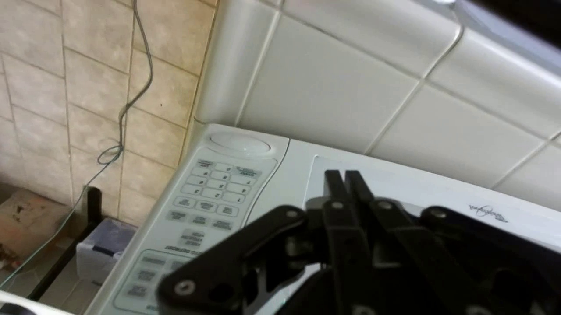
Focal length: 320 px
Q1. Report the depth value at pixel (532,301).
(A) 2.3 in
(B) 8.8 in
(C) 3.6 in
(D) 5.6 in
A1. (C) 3.6 in

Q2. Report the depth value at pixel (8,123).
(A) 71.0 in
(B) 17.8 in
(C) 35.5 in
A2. (A) 71.0 in

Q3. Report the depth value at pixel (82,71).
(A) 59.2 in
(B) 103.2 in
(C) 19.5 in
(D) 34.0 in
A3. (A) 59.2 in

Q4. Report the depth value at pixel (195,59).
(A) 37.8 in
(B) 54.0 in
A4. (B) 54.0 in

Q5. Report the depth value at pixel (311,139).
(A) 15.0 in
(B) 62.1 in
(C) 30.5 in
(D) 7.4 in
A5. (A) 15.0 in

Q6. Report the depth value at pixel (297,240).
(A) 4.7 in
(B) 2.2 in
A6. (A) 4.7 in

